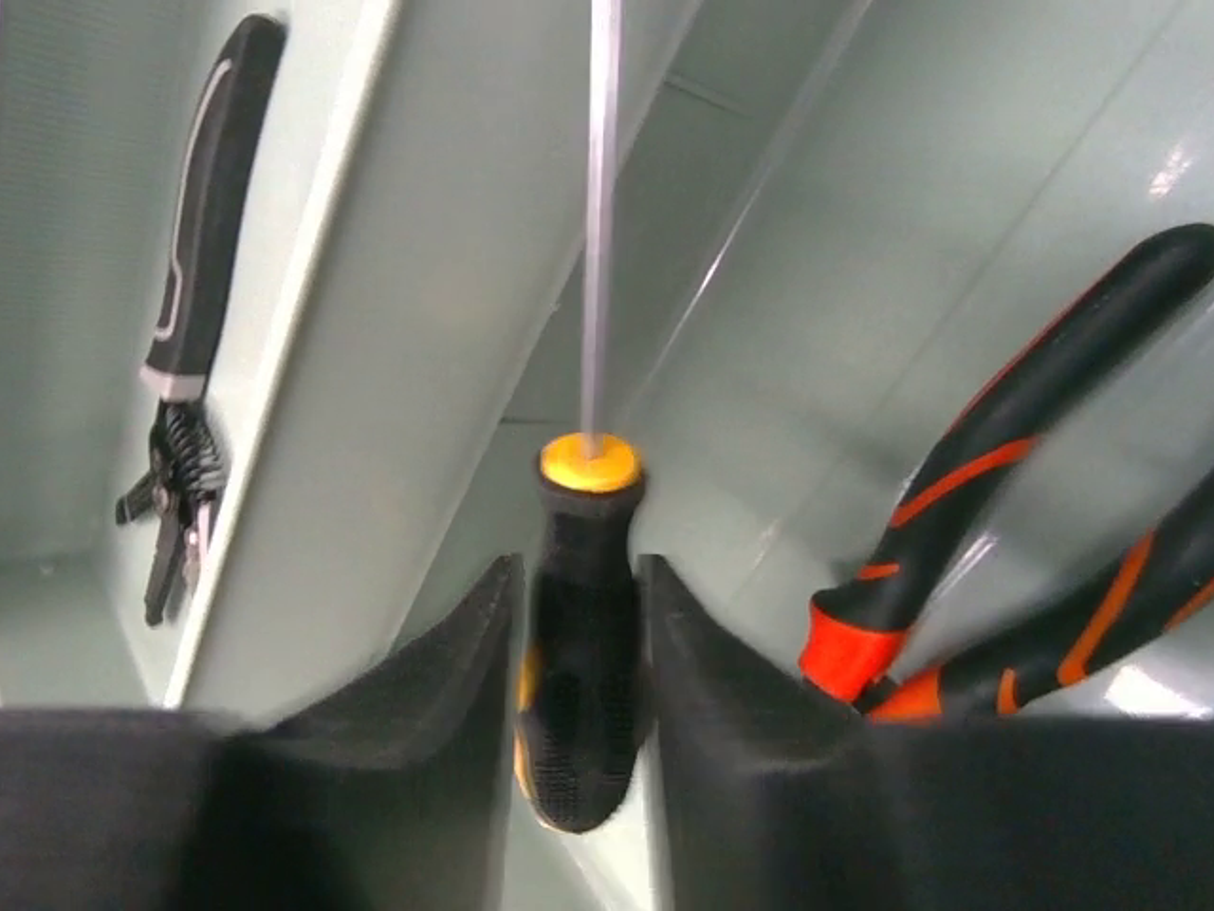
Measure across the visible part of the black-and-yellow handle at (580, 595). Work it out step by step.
Physical size ≈ 6.3 cm
Endpoints: (580, 435), (580, 830)
Size in pixels = 830 - 435 = 395 px
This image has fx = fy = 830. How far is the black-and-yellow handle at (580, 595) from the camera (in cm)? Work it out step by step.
Depth = focal length * physical size / size in pixels = 830 * 6.3 / 395 = 13.2 cm
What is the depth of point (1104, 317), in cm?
16.1
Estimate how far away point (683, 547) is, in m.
0.269
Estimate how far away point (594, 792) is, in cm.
13.1
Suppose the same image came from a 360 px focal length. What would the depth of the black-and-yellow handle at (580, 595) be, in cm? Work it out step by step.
Depth = focal length * physical size / size in pixels = 360 * 6.3 / 395 = 5.7 cm
